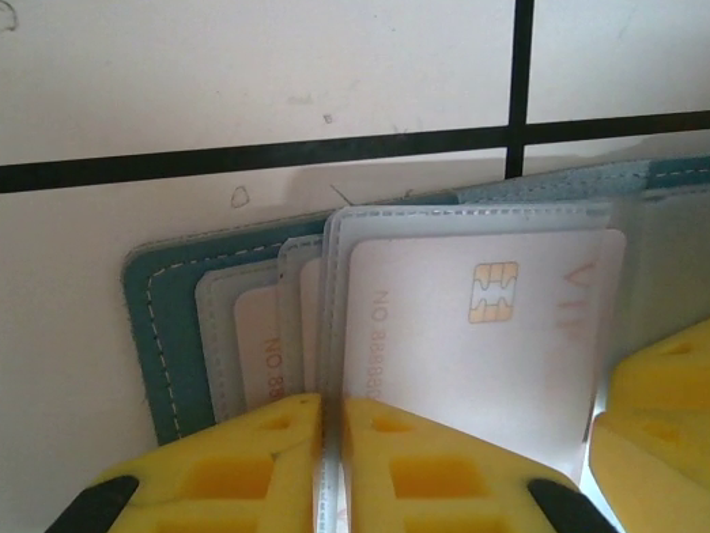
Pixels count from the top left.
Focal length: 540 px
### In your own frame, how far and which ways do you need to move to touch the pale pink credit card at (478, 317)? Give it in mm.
Right by 28 millimeters; up by 11 millimeters; forward by 15 millimeters

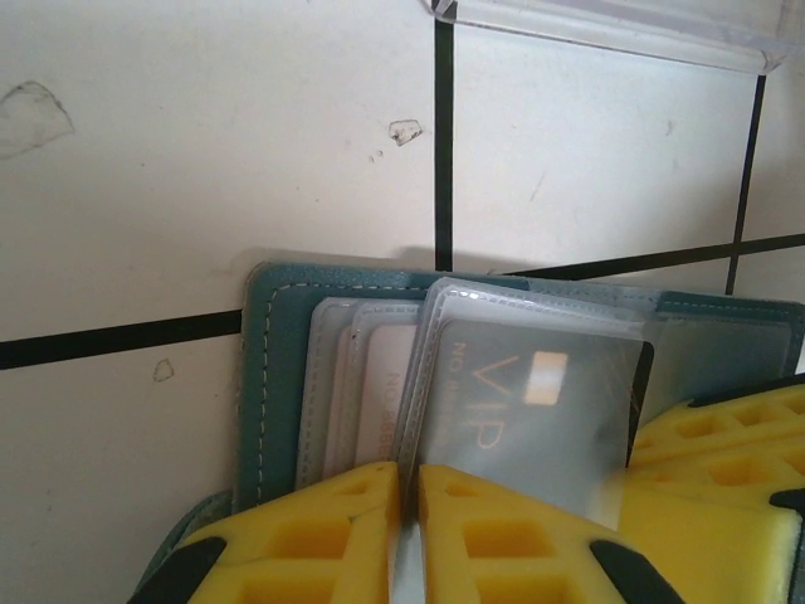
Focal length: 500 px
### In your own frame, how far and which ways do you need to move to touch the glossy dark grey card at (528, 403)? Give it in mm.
Right by 25 millimeters; up by 9 millimeters; forward by 14 millimeters

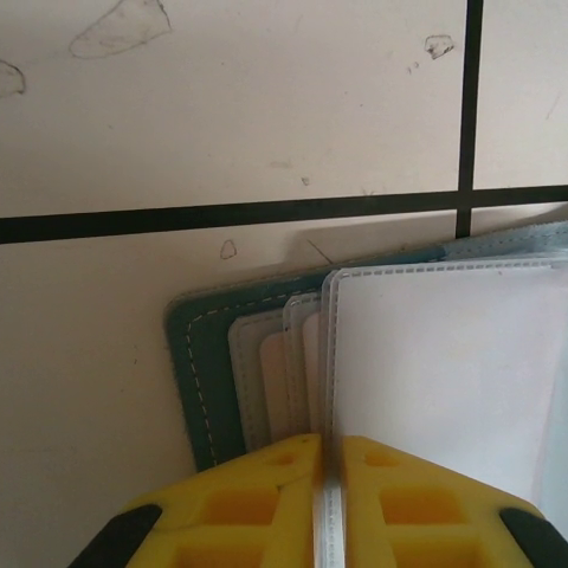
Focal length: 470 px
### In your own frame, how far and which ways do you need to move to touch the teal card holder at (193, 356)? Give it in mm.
Left by 25 millimeters; up by 23 millimeters; forward by 2 millimeters

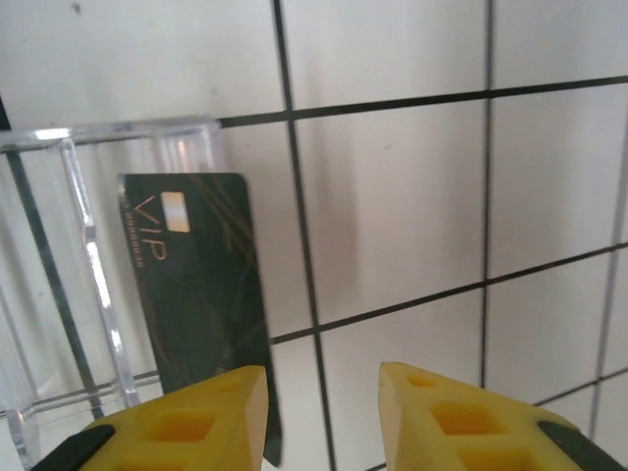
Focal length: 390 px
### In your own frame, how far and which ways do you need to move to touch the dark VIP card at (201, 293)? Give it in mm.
Left by 33 millimeters; up by 12 millimeters; forward by 20 millimeters

